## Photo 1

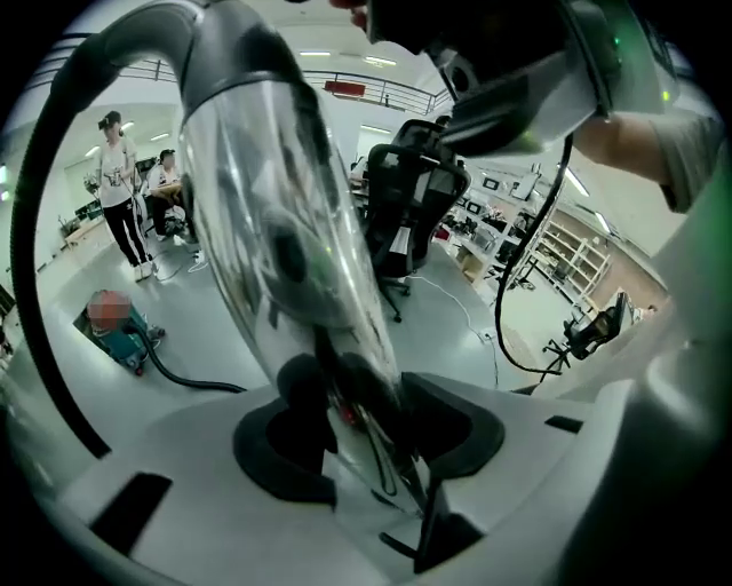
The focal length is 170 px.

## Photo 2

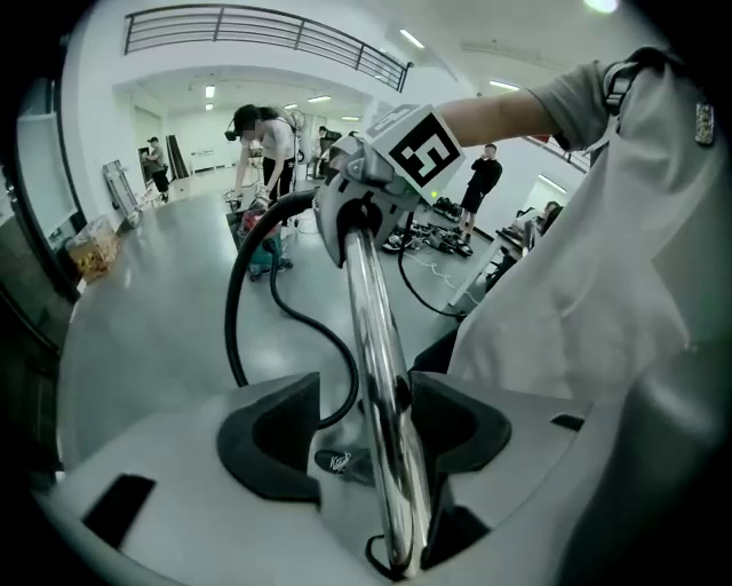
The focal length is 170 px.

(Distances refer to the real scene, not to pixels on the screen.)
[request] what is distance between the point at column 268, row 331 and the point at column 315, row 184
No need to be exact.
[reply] 3.6 m
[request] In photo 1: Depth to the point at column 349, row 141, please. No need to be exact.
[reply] 3.2 m
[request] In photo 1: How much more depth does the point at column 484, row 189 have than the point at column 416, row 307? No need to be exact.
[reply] 0.5 m
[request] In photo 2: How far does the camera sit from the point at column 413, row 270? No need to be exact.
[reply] 1.8 m
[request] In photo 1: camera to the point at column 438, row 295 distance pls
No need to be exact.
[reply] 1.7 m
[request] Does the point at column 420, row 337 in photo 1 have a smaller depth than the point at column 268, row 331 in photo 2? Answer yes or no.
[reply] no
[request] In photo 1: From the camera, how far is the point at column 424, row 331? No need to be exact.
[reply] 1.3 m
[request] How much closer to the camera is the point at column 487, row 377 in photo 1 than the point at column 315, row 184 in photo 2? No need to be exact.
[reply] 2.4 m
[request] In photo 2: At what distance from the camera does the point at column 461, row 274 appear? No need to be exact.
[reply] 1.9 m
